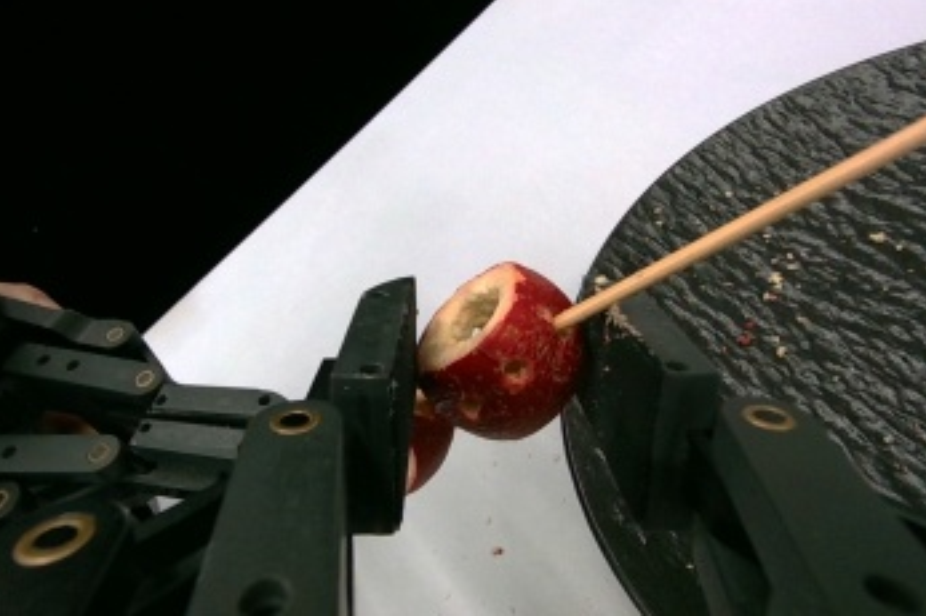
The red hawthorn-like fruit at 497,361 and the black plate differ in depth, and the closer of them is the red hawthorn-like fruit.
Going straight from the red hawthorn-like fruit at 497,361 to the black plate at 852,316 covers 124 millimeters.
The real width of the red hawthorn-like fruit at 497,361 is roughly 27 millimeters.
